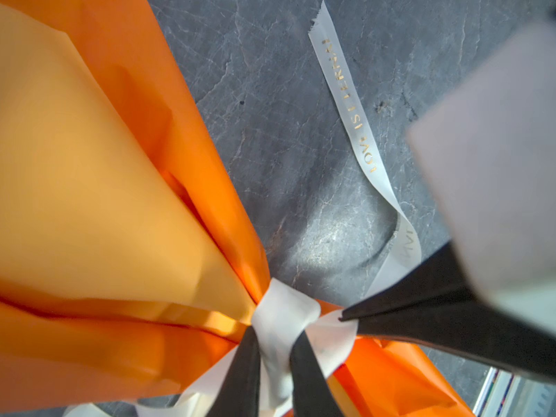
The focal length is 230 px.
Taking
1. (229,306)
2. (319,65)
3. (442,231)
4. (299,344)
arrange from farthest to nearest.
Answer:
1. (442,231)
2. (319,65)
3. (229,306)
4. (299,344)

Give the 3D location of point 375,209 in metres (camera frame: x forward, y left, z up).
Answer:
(0.219, -0.089, 0.000)

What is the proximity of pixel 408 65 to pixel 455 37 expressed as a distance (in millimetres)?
72

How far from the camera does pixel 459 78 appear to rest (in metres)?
0.248

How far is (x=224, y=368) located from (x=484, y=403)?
1.156 ft

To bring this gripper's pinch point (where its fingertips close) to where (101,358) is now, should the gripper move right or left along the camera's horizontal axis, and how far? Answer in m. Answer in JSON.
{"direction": "left", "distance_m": 0.060}

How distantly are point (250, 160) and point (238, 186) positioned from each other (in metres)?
0.021

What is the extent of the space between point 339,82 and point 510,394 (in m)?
0.402

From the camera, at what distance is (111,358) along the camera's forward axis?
8.5cm

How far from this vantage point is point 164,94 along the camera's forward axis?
0.109 metres

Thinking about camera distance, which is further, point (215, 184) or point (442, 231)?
point (442, 231)

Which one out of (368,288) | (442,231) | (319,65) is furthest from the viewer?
(442,231)

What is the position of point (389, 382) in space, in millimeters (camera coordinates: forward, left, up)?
(170, -78, -115)

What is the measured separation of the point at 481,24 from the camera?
10.10 inches

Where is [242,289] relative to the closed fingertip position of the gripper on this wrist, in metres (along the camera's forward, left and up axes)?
(0.025, 0.014, 0.011)

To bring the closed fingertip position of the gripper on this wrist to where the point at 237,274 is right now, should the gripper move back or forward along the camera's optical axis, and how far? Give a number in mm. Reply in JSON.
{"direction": "forward", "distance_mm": 29}

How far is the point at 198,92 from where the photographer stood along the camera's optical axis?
165 millimetres

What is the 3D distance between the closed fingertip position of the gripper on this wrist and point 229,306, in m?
0.025

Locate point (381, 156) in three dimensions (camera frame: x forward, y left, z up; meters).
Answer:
(0.219, -0.095, 0.045)

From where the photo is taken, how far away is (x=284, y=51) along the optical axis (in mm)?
185

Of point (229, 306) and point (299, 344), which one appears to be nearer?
point (299, 344)

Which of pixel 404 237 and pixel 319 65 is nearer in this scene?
pixel 319 65

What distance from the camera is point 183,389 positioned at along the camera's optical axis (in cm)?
10.0

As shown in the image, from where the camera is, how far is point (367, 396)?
16.7 cm

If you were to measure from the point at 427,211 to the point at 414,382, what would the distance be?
0.468 feet

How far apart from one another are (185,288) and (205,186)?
46 millimetres

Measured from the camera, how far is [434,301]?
94 mm
